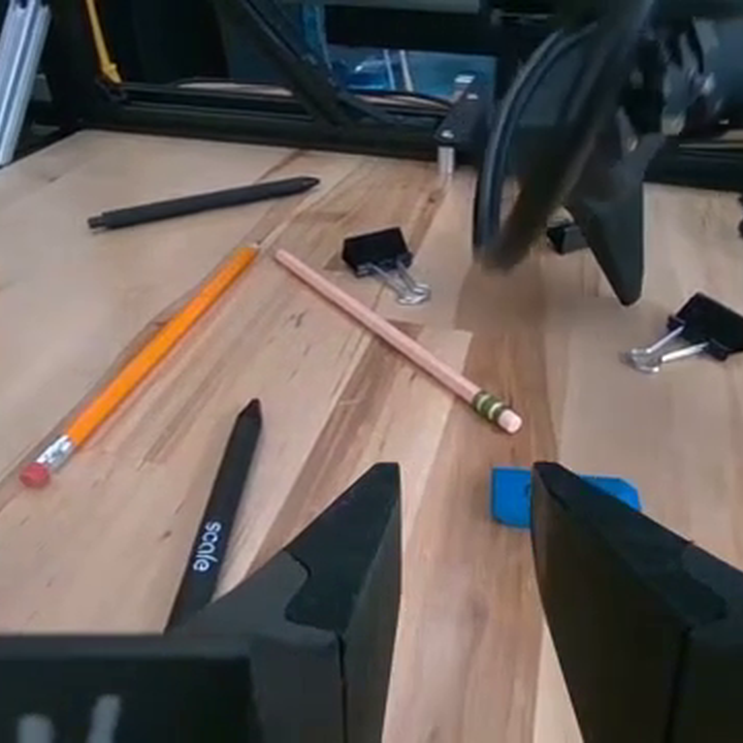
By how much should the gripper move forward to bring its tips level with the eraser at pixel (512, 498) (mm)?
93 millimeters in the pointing direction.
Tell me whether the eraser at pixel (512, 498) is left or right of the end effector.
Right!
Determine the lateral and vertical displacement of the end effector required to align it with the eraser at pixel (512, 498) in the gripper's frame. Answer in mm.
Shift 22 millimeters to the right and 59 millimeters down.
